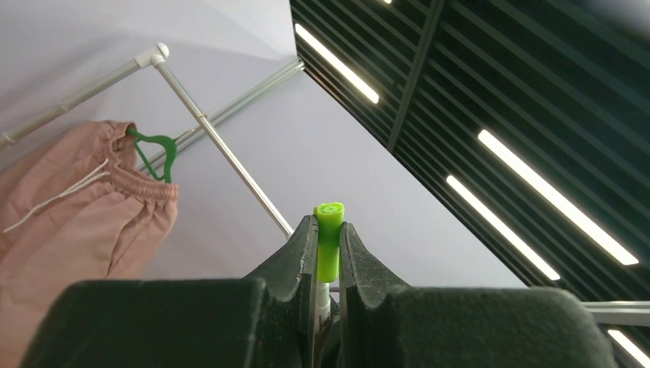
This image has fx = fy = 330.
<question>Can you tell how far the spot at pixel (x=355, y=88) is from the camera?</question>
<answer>Around 10.4 feet.</answer>
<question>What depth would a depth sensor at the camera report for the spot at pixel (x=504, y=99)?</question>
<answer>Close to 6.4 feet.</answer>
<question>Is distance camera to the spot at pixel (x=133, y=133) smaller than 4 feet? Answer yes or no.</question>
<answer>yes</answer>
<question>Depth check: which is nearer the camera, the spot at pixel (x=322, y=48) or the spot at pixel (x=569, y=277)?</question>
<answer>The spot at pixel (x=569, y=277) is nearer the lens.</answer>
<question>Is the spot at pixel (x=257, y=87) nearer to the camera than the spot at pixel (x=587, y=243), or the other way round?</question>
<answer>The spot at pixel (x=257, y=87), by the look of it.</answer>
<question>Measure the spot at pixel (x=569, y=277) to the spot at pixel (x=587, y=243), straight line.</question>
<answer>Close to 1.5 feet.</answer>
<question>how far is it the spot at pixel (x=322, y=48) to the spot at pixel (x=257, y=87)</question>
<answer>Roughly 7.9 feet.</answer>
